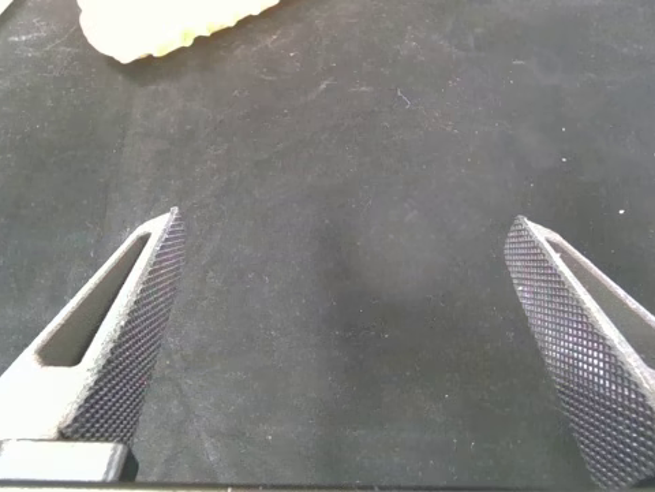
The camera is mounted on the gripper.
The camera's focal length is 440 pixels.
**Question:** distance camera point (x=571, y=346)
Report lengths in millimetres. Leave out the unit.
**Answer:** 98

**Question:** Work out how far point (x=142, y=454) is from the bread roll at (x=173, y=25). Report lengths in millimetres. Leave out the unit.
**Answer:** 226

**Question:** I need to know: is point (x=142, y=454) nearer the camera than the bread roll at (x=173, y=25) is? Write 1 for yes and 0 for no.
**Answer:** 1

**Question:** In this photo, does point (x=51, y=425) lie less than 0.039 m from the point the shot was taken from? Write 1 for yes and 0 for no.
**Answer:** 0

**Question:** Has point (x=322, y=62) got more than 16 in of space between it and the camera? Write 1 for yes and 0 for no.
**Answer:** 0

